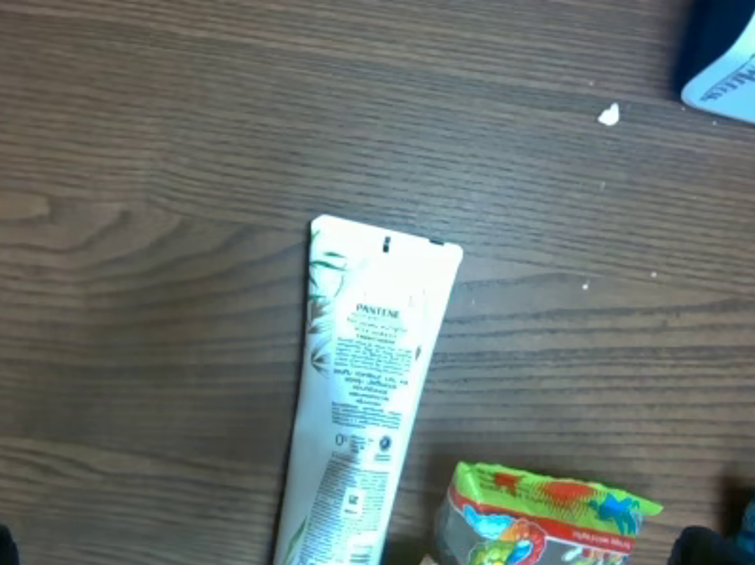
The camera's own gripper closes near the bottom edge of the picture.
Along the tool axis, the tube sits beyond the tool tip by 214 mm.
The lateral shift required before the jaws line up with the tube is 23 mm to the right.
